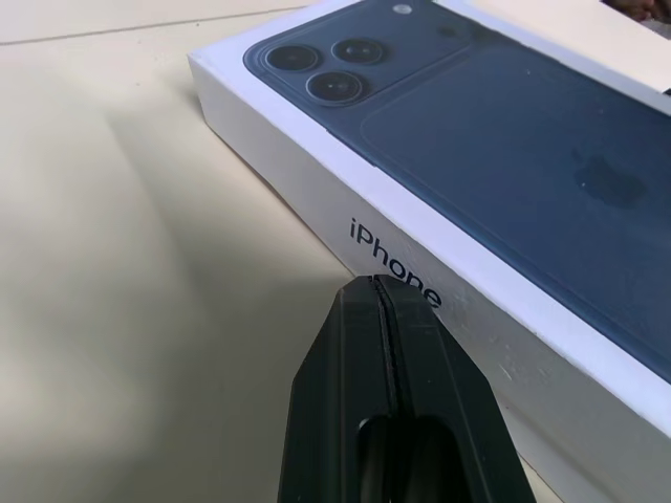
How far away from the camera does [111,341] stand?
4.04 inches

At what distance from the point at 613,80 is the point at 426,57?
0.062 meters

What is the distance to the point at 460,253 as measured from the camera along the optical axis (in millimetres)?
85

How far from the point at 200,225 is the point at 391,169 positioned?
2.48 inches

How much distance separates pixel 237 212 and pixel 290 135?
0.128 feet

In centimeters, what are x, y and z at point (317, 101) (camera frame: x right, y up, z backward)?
(-0.5, 4.2, -11.4)

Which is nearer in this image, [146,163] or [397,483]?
[397,483]

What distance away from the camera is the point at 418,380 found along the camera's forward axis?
0.061 meters

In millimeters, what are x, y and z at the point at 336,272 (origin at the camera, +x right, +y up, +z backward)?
(0, -6, -126)

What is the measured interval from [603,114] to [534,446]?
0.096 metres

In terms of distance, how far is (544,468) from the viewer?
0.094 m

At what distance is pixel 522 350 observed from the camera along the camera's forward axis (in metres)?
0.079

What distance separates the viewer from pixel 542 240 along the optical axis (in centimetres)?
8.9

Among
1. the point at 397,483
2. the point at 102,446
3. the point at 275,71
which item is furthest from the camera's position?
the point at 275,71

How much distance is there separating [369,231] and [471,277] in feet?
0.087

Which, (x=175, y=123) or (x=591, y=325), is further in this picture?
(x=175, y=123)

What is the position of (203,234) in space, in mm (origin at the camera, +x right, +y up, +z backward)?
(-40, 6, -126)

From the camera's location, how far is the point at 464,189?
3.79 inches

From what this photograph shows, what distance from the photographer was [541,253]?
8.7cm

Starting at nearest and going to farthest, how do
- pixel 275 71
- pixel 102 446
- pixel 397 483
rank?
pixel 397 483
pixel 102 446
pixel 275 71

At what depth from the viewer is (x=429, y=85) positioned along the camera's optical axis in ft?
0.400

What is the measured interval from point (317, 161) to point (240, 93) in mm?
35

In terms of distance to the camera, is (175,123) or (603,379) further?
(175,123)
